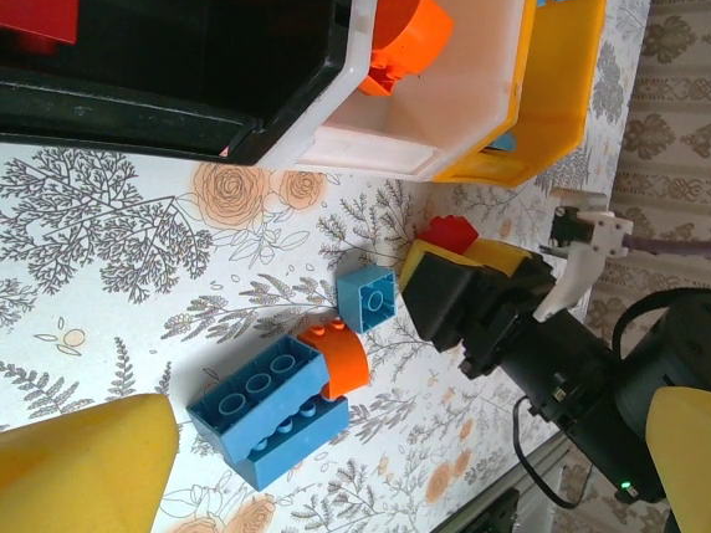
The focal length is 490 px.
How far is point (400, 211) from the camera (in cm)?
33.3
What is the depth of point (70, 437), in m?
0.073
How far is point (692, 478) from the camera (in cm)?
8.0
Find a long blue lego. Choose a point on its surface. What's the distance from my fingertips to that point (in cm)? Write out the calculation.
Where the fingertips would meet: pixel (411, 412), depth ≈ 9.4 cm
Long blue lego: pixel (244, 409), depth ≈ 23.3 cm
Forward = object depth - fingertip depth = 23.3 - 9.4 = 13.9 cm
Right of the fingertips ≈ -7.8 cm
Down from the fingertips ≈ 5.0 cm
Distance = √(forward² + right² + down²) = √(13.9² + (-7.8)² + 5.0²) = 16.7 cm
